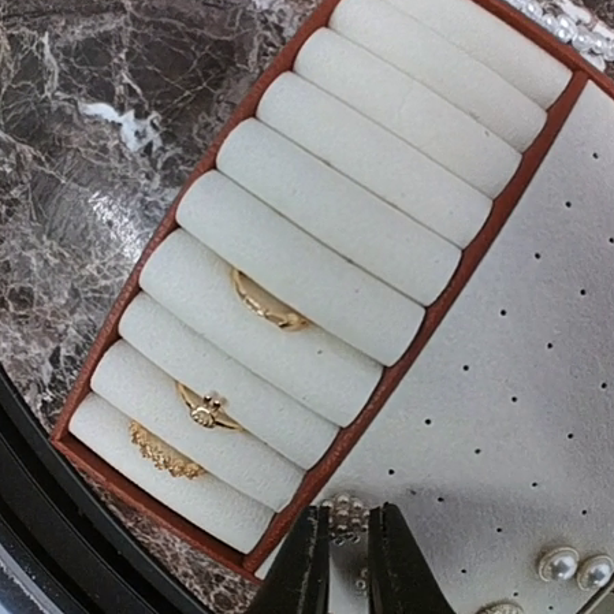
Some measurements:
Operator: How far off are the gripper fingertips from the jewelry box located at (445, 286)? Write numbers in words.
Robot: two inches
